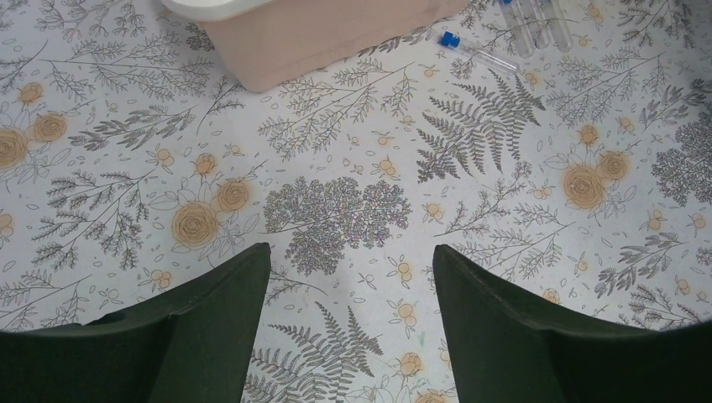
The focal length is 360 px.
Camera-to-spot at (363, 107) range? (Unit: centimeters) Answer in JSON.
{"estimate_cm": 35.0}
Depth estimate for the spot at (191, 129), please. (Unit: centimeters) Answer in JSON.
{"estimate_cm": 33.2}
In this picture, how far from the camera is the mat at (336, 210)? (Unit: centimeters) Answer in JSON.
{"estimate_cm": 32.7}
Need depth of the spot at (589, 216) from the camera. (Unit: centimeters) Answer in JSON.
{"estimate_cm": 34.5}
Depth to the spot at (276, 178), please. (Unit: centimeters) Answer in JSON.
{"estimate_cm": 32.9}
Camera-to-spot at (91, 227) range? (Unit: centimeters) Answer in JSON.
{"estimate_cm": 30.7}
